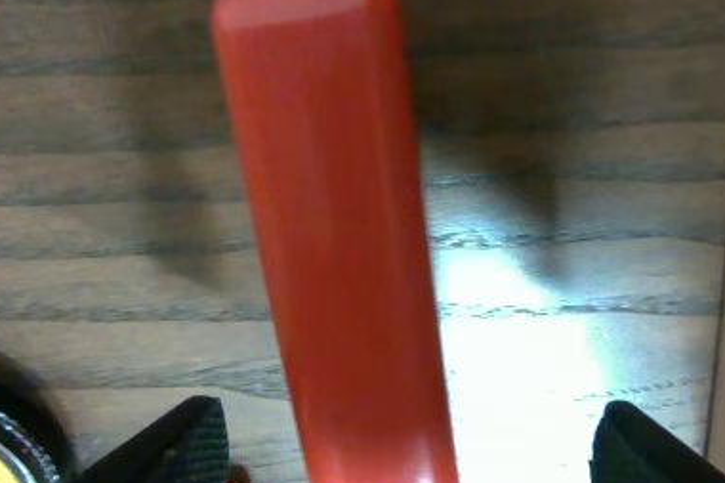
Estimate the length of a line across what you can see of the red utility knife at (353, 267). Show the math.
True size ≈ 1.9 cm
Edge pixels: (268, 280), (427, 257)
Size in the image = sqrt((427 - 268)^2 + (280 - 257)^2) = 161 px
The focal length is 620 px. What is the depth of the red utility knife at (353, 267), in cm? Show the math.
Distance from the camera = focal length * true size / size in the image = 620 * 1.9 / 161 = 7.3 cm
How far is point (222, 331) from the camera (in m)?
0.117
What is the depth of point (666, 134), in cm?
10.4
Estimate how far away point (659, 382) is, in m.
0.121
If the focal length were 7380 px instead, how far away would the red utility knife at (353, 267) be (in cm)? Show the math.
Distance from the camera = focal length * true size / size in the image = 7380 * 1.9 / 161 = 87.1 cm
